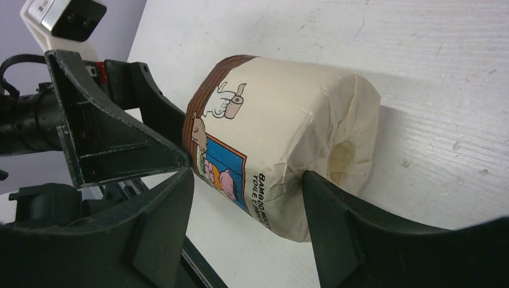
Operator: Please estimate the fingertips' distance from the cream-wrapped roll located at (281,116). Use a full sentence.
Robot: The separation between the fingertips and the cream-wrapped roll measures 3.9 centimetres.
